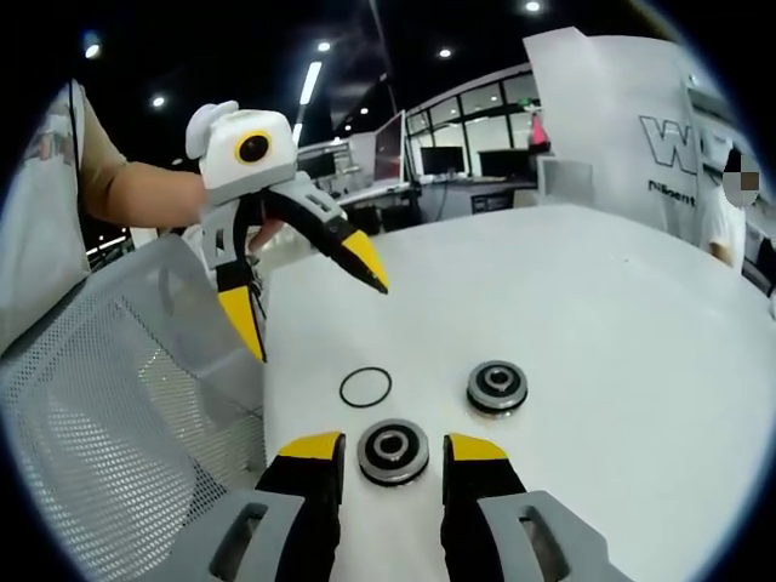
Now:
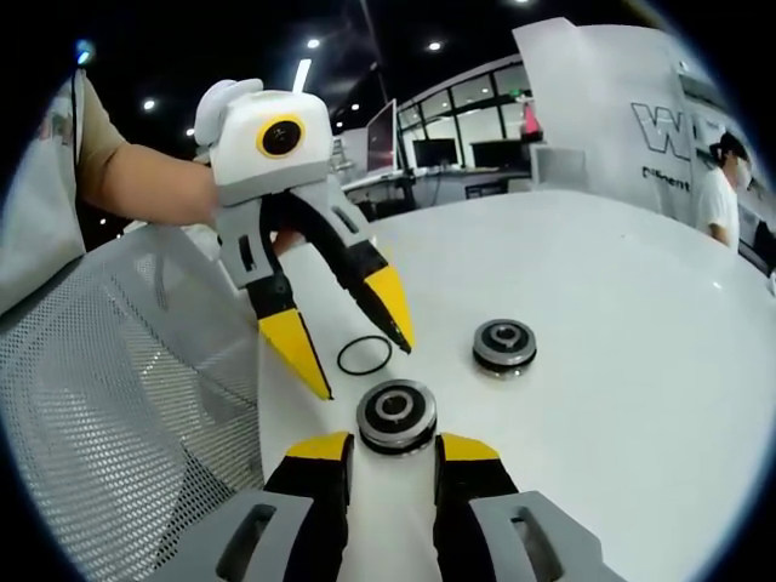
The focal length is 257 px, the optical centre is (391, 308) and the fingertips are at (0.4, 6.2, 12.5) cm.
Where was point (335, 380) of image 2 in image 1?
[337, 410]
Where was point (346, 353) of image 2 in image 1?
[347, 384]
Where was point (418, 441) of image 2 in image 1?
[412, 475]
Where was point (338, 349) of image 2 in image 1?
[341, 380]
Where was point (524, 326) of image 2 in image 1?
[517, 369]
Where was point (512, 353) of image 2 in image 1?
[504, 397]
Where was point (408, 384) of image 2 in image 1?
[404, 424]
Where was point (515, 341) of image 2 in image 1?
[508, 385]
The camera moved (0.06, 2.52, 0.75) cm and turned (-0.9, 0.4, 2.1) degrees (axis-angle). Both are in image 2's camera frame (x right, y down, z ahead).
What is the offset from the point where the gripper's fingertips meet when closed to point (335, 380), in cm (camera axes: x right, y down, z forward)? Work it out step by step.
Match in image 1: (337, 410)
Lens distortion: too large to triangulate
Depth ≈ 17.5 cm
Right of the camera ≈ -4.0 cm
Down from the camera ≈ 5.1 cm
Offset = (right, down, depth) - fingertips = (-4.0, 5.1, 17.5) - (0.4, 6.2, 12.5) = (-4.4, -1.1, 5.0) cm
Between the fingers? no
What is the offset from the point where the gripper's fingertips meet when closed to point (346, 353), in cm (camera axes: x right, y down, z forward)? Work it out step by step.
Match in image 1: (347, 384)
Lens distortion: too large to triangulate
Depth ≈ 19.9 cm
Right of the camera ≈ -3.6 cm
Down from the camera ≈ 3.6 cm
Offset = (right, down, depth) - fingertips = (-3.6, 3.6, 19.9) - (0.4, 6.2, 12.5) = (-4.0, -2.6, 7.4) cm
Between the fingers? no
